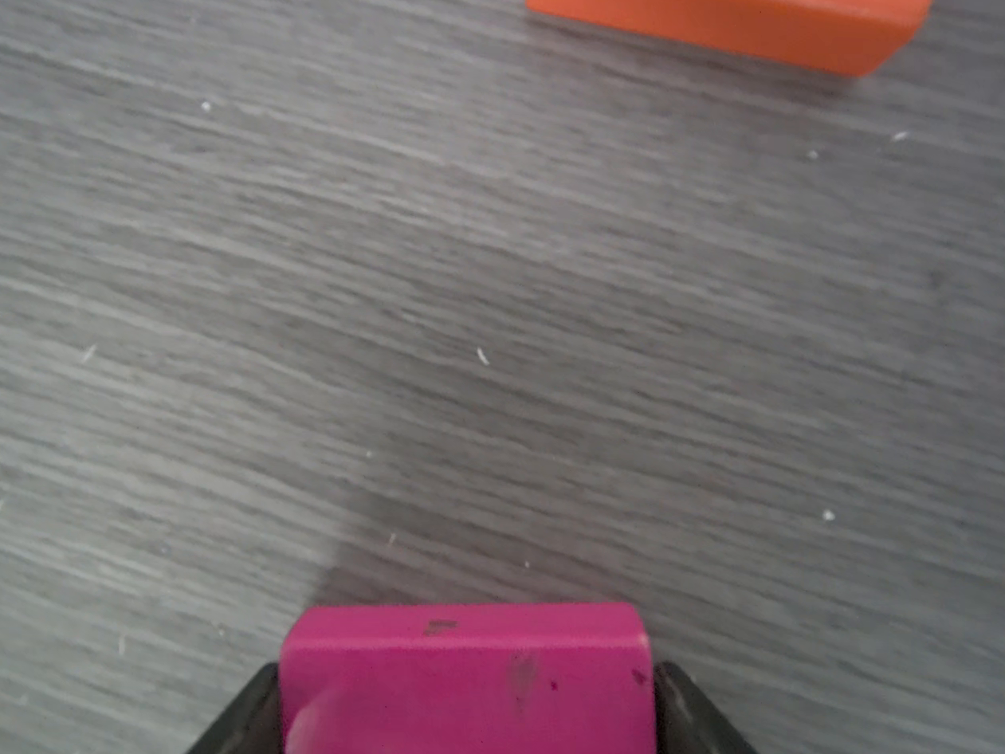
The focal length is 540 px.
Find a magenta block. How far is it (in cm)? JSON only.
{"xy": [455, 712], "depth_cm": 8.0}
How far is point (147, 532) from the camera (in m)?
0.103
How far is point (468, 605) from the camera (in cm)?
9.1
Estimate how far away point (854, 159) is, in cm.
9.1
